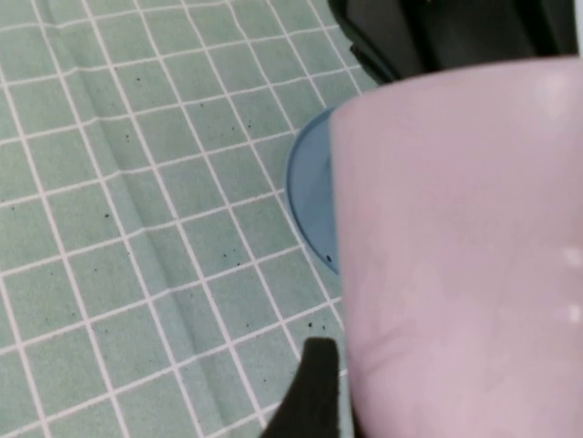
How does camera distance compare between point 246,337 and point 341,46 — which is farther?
point 341,46

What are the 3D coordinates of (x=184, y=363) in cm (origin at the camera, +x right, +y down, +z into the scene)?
(-7.0, 9.5, 38.4)

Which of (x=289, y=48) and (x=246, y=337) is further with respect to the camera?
(x=289, y=48)

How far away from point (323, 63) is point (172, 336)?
12.08 inches

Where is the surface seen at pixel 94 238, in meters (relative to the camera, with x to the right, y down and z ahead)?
(-0.140, 0.008, 0.407)

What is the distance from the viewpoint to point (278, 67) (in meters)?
0.527

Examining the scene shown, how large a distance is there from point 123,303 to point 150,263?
3.6 cm

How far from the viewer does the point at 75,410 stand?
1.167 feet

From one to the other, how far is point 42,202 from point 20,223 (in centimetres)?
2.1

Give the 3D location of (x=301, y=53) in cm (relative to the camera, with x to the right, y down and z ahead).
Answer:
(1.7, -17.1, 54.3)

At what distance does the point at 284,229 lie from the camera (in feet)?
1.478

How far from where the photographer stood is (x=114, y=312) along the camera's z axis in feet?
1.272

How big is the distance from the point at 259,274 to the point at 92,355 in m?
0.131

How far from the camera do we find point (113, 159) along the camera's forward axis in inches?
17.27

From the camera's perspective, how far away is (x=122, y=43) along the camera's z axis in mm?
491

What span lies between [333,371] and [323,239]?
35.1 centimetres

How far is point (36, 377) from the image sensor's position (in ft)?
1.178

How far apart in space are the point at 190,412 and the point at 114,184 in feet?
0.596

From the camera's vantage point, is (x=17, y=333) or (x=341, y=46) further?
(x=341, y=46)

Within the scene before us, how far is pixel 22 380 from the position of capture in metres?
0.356

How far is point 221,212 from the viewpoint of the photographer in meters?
0.443
